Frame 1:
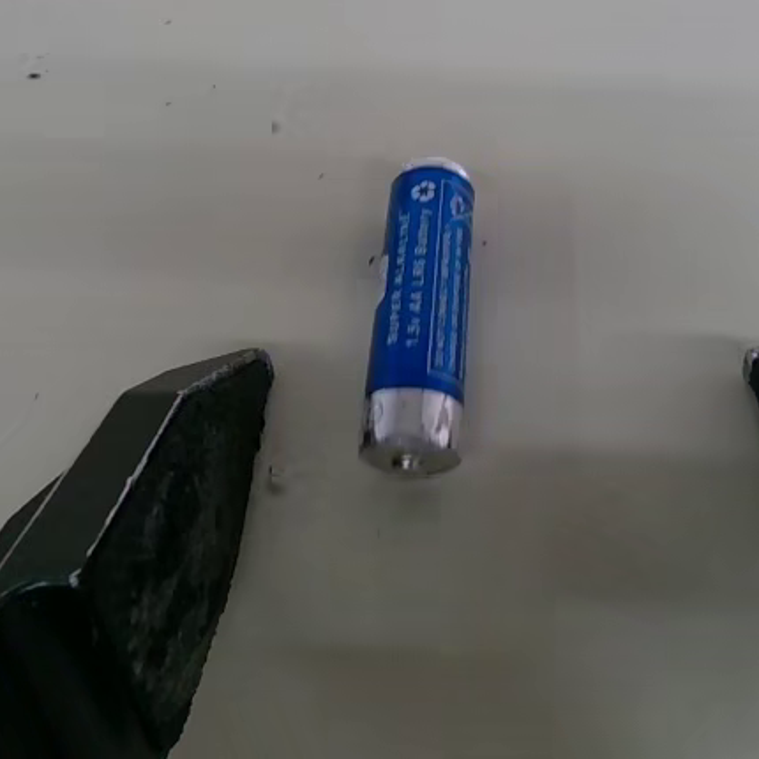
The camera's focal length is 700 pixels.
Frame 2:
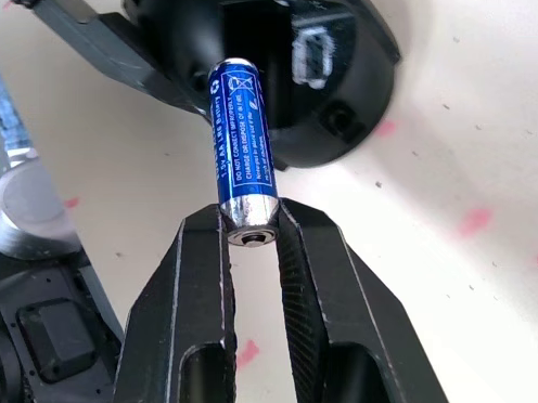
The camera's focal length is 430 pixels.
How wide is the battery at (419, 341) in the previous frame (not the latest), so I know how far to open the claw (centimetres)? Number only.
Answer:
1.3
